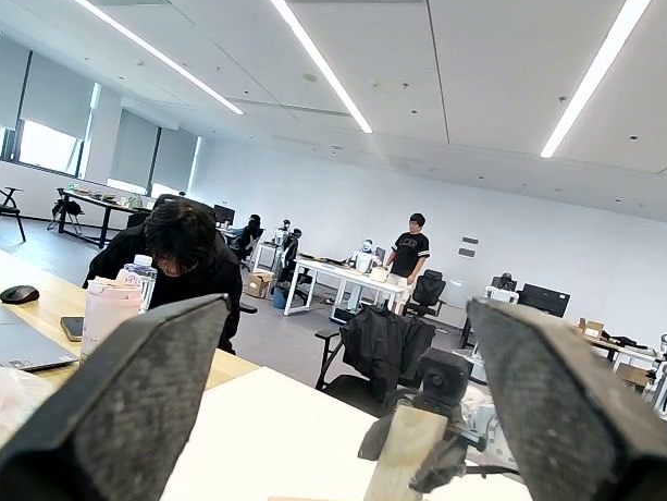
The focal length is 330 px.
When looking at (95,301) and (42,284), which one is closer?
(95,301)

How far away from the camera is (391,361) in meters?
1.45

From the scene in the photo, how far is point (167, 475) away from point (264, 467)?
1.578 ft

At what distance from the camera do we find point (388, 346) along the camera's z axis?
1462 mm

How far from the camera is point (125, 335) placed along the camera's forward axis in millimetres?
63

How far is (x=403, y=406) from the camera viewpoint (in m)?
0.27

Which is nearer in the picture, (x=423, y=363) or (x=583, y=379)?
(x=583, y=379)

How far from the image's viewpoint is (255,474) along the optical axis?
44.3cm

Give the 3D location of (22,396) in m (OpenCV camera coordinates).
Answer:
(-0.400, 0.188, 0.414)

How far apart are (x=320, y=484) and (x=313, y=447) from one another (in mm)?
79

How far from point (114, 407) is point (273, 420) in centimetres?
59.6

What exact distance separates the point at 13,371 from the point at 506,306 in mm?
605

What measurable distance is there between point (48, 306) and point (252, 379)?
0.56 meters

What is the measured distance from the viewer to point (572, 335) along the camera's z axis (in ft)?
0.20

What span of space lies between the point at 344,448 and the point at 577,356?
590 millimetres

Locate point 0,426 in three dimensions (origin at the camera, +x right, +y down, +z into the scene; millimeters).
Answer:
(-398, 210, 378)

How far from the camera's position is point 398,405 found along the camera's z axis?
273 mm

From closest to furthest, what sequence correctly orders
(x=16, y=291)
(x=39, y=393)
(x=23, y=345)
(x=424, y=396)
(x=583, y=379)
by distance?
1. (x=583, y=379)
2. (x=424, y=396)
3. (x=39, y=393)
4. (x=23, y=345)
5. (x=16, y=291)

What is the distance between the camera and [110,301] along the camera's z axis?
1.866ft

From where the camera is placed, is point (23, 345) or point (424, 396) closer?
point (424, 396)

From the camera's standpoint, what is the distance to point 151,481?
6.0cm

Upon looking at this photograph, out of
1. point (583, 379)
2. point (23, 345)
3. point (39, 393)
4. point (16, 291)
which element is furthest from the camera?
point (16, 291)

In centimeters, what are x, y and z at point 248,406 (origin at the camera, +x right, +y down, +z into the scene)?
(-15.7, 29.0, 59.6)
